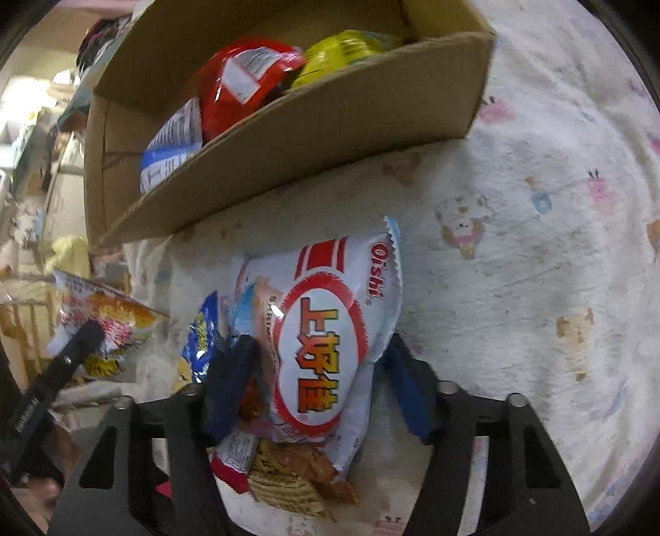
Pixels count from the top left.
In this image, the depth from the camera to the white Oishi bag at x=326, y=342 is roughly 9.0cm.
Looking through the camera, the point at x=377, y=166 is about 12.3cm away.
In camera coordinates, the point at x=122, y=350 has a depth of 14.2cm.
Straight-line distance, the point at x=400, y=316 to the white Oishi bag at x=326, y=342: 4.5cm.
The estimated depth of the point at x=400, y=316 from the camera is 11.6cm.
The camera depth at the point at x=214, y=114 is 13.7cm.
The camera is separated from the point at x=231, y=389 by 8.1cm.
